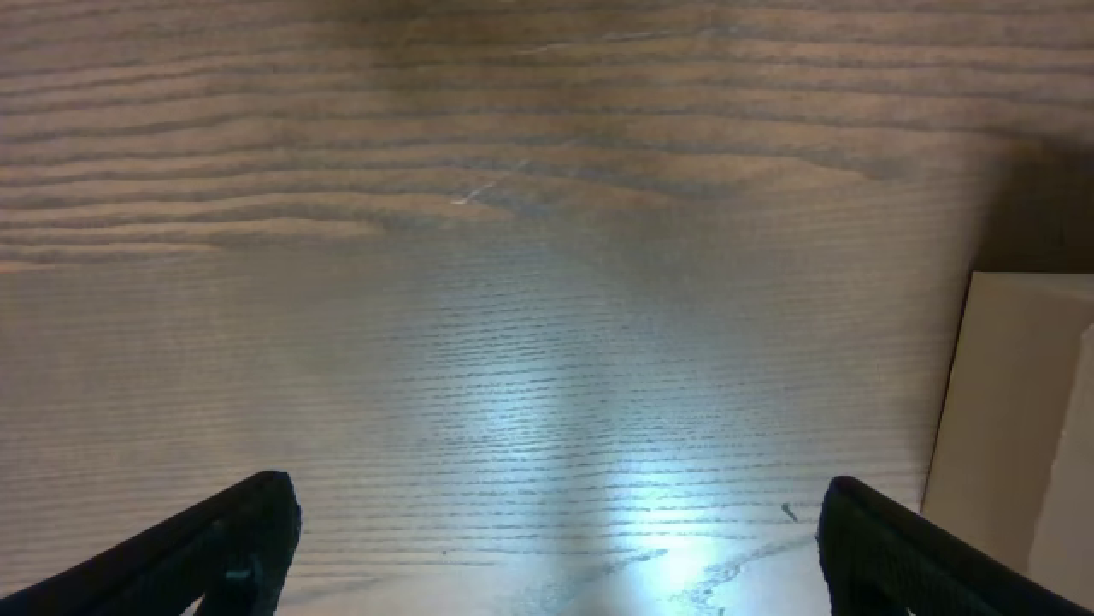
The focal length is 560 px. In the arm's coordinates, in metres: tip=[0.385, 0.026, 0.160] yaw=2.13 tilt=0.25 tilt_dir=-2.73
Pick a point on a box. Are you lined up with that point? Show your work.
Box: pixel (1009, 498)
Spot straight below the gripper: (535, 306)
Error right in the picture ≈ 0.192 m
Error up in the picture ≈ -0.066 m
Picture right, in the arm's axes = (cos(yaw), sin(yaw)) = (cos(2.13), sin(2.13)) = (-0.531, 0.848)
Picture up, in the arm's axes = (-sin(yaw), cos(yaw)) = (-0.848, -0.531)
Move = error right · picture right + error up · picture up = 0.192 · (-0.531, 0.848) + (-0.066) · (-0.848, -0.531) = (-0.046, 0.198) m
Goal = tip + move = (0.385, 0.026) + (-0.046, 0.198) = (0.339, 0.224) m
Distance to move = √((-0.046)² + 0.198²) = 0.203 m
Lined up (within 0.02 m)? 0.203 ≥ 0.02, so no
